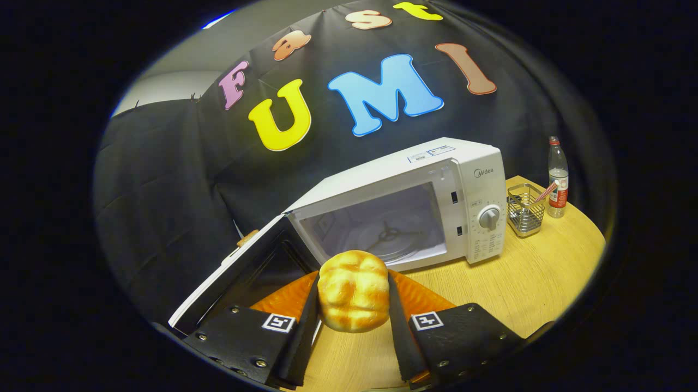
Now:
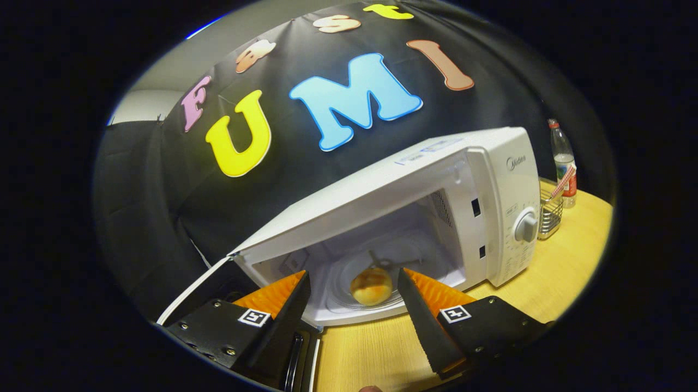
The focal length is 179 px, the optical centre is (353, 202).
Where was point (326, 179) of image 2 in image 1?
[356, 160]
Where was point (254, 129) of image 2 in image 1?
[296, 113]
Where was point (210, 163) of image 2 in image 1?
[252, 138]
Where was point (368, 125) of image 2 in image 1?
[395, 119]
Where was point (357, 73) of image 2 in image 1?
[389, 72]
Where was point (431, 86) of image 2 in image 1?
[454, 88]
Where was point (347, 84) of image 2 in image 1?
[379, 81]
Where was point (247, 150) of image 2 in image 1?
[289, 130]
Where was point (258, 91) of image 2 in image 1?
[299, 80]
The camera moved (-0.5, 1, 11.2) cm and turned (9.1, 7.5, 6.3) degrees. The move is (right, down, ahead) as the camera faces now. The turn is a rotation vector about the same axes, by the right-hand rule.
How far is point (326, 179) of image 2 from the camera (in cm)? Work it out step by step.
Match in image 1: (356, 160)
Lens distortion: too large to triangulate
Depth by eye: about 52.3 cm
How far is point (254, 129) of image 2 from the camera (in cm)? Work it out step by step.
Match in image 1: (296, 113)
Lens distortion: too large to triangulate
Depth by eye: about 48.7 cm
